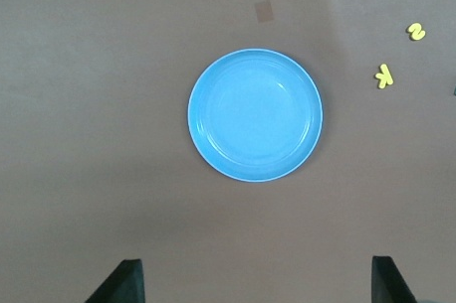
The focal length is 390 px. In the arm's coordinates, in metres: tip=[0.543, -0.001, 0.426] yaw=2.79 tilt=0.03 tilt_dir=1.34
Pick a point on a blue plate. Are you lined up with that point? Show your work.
Blue plate: at (255, 107)
Where the gripper would land: (276, 126)
Offset right in the picture ≈ -0.031 m
Offset up in the picture ≈ 0.029 m
Picture right, in the arm's axes = (cos(yaw), sin(yaw)) = (cos(2.79), sin(2.79)) = (-0.939, 0.344)
Picture up, in the arm's axes = (-sin(yaw), cos(yaw)) = (-0.344, -0.939)
Move = offset right × picture right + offset up × picture up = -0.031 × (-0.939, 0.344) + 0.029 × (-0.344, -0.939) = (0.019, -0.038) m
New position = tip + move = (0.543, -0.001) + (0.019, -0.038) = (0.562, -0.039) m
Distance to move = √(0.019² + (-0.038)²) = 0.042 m
Lined up (within 0.02 m)? 0.042 ≥ 0.02, so no
